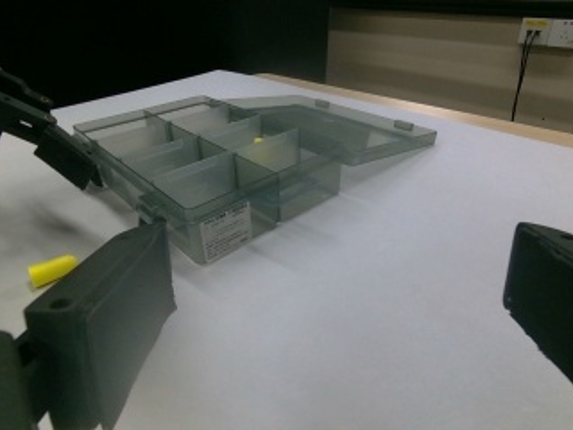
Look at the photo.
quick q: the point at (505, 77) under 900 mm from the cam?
No

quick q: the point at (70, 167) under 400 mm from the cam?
Yes

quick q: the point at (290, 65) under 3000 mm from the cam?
Yes

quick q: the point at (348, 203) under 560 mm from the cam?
Yes

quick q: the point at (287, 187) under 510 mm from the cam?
Yes

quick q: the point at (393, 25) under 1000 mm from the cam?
No

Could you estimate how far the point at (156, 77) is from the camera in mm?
Around 907 mm

